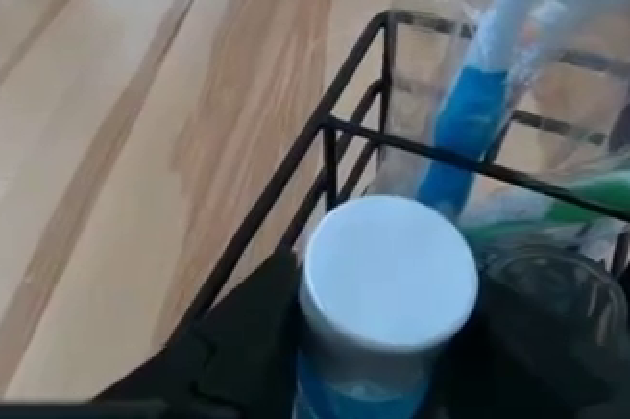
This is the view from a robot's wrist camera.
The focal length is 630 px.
[INFO] the white cap seen at (387, 281) distance from fingertips: 0.030 m
